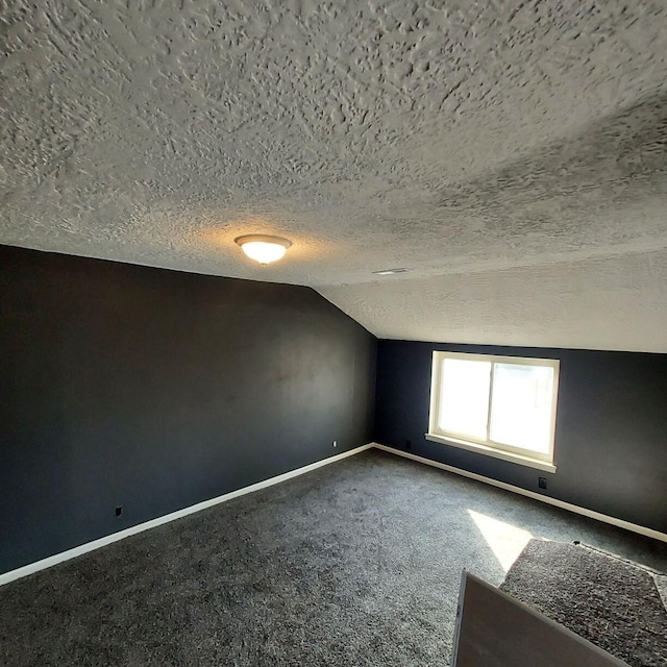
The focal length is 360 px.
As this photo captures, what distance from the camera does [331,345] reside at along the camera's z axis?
479 centimetres

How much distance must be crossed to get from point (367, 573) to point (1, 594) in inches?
96.0

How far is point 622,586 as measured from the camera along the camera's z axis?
1954mm

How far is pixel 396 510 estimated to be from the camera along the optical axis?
146 inches

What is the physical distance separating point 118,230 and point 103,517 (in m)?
2.34

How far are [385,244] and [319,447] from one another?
3284mm

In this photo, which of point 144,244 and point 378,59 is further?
point 144,244

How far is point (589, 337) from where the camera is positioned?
350cm

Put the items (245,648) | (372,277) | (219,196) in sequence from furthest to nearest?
(372,277) → (245,648) → (219,196)

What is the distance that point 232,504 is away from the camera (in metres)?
3.67

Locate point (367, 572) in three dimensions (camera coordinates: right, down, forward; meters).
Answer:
(0.25, 1.79, 2.73)

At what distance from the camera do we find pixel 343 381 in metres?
5.00

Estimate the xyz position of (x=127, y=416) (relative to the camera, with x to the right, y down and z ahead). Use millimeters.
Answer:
(-1720, 693, 3051)

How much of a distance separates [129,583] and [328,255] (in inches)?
105

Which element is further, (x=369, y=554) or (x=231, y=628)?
(x=369, y=554)

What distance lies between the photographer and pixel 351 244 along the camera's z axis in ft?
7.28

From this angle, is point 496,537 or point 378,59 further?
point 496,537

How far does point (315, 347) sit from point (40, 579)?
3.13 meters

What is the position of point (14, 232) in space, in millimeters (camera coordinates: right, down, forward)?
(-1834, -577, 2096)

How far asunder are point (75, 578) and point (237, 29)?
11.0 feet

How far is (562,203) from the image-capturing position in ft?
4.84

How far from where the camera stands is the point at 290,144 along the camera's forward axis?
1.04 meters

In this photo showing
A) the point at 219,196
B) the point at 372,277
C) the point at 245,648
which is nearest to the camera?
the point at 219,196
